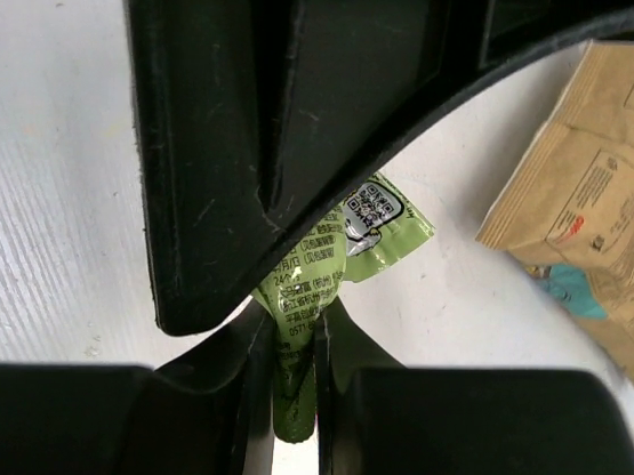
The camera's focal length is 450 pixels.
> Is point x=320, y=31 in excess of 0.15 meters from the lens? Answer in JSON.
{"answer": false}
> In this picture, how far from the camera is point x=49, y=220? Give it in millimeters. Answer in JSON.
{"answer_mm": 226}
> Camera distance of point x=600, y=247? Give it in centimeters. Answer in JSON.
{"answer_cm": 28.0}
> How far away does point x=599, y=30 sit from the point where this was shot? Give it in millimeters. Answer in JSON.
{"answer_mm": 83}
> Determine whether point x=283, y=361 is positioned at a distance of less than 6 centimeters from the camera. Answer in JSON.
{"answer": false}
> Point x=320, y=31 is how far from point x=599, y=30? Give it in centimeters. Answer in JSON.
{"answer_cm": 5.4}
